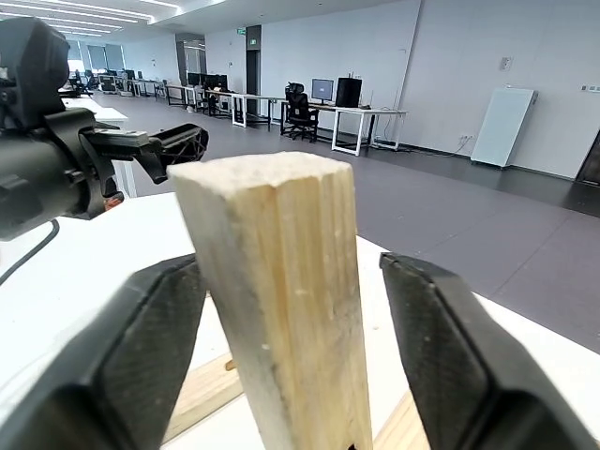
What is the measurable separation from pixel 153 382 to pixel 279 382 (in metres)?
0.031

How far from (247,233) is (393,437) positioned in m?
0.226

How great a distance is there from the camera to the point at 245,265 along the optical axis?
0.222 ft

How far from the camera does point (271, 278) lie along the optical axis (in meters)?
0.070

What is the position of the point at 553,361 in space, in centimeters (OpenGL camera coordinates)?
(27.6, -12.9, -30.5)

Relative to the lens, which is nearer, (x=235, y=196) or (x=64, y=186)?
(x=235, y=196)

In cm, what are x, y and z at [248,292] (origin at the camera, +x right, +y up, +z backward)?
(-1.2, -1.2, -7.0)

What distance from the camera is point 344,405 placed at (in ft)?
0.321

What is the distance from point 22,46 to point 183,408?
0.791 ft

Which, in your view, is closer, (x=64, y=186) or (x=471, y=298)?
(x=471, y=298)

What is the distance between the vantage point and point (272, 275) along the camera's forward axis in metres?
0.069

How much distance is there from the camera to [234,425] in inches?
9.06

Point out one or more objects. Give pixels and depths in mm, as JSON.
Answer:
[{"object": "upright leg", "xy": [280, 308], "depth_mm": 72}]

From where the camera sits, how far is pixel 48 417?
0.045m

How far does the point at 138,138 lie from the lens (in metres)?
0.163

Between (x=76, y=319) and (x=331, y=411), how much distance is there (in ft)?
1.099

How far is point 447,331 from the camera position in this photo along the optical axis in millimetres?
62

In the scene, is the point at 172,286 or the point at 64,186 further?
the point at 64,186
